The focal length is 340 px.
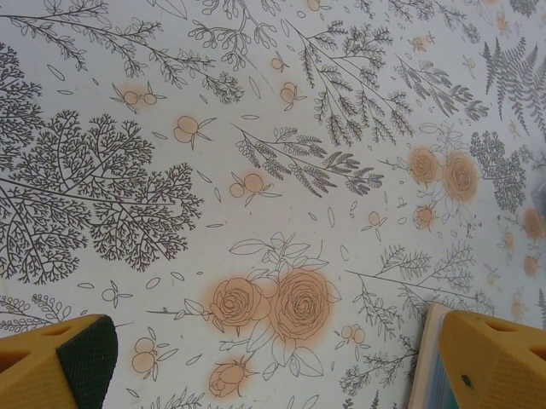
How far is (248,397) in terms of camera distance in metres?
0.182

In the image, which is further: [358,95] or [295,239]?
[358,95]

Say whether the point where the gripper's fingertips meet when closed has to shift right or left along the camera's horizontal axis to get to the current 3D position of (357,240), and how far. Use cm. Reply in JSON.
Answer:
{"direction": "right", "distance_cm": 5.6}

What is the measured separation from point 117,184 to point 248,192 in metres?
0.069

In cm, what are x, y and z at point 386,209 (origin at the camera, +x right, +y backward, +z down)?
(8.1, -23.4, 0.3)

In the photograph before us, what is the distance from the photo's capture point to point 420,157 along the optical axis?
0.253 meters

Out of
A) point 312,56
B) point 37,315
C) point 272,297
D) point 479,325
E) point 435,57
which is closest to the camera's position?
point 479,325

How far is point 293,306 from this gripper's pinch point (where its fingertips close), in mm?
108

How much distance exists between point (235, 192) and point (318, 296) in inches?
3.25

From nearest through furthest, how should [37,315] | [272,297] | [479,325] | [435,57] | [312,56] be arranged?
[479,325]
[37,315]
[272,297]
[312,56]
[435,57]

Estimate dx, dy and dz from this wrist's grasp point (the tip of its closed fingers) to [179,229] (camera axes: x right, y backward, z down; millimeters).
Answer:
(-49, -81, -22)

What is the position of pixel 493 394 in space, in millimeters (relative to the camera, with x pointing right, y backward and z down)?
(48, -72, 41)

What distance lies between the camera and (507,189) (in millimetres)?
297

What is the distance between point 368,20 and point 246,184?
15.8 centimetres

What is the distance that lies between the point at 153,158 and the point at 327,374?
162 mm

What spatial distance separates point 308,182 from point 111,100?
11.8 centimetres

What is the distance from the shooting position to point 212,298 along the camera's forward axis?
17.9 cm

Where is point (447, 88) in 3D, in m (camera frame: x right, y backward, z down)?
(0.146, -0.273, -0.096)

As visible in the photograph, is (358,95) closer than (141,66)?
No

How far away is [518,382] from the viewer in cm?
6.5

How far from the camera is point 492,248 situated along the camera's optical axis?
0.922ft

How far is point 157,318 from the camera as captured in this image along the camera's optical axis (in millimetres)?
166

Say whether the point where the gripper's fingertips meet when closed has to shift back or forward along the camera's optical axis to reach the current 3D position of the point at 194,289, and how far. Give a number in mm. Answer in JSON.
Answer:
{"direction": "forward", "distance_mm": 82}

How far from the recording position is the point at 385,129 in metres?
0.240

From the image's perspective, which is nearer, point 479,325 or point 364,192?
point 479,325

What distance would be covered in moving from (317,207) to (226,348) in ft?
0.321

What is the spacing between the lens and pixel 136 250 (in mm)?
165
